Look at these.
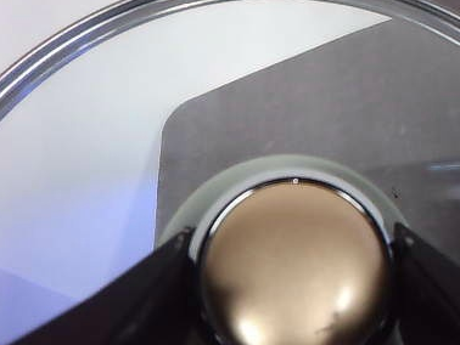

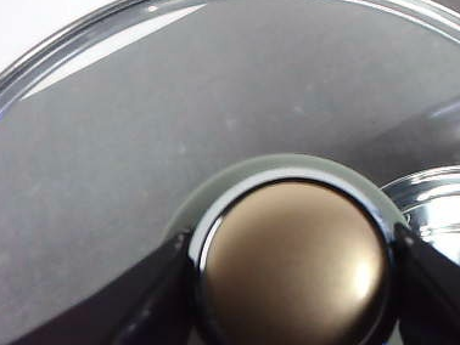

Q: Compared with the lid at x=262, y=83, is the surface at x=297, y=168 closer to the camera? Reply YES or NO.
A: YES
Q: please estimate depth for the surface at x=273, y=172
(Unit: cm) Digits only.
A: 11.6
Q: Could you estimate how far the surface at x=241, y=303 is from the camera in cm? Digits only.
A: 11.0
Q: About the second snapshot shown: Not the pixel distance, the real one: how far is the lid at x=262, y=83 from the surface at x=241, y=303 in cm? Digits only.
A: 57.3
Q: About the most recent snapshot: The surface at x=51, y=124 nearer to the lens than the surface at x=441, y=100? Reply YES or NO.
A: NO
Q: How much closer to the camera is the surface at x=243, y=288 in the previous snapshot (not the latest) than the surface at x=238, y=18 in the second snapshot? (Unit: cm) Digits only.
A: 61.4
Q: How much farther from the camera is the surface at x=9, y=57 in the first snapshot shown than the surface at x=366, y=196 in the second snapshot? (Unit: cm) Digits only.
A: 68.9
